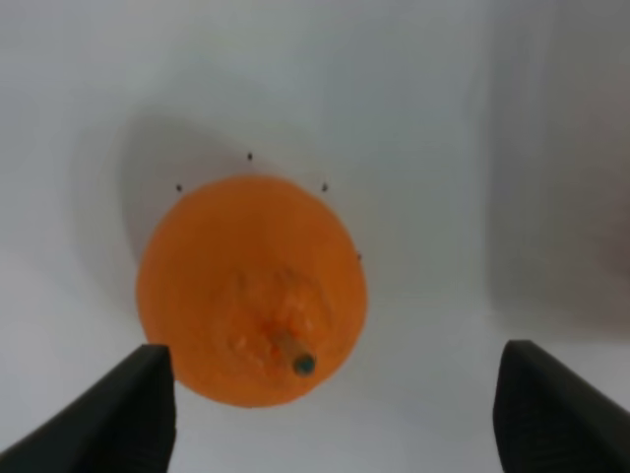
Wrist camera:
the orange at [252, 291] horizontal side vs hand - left
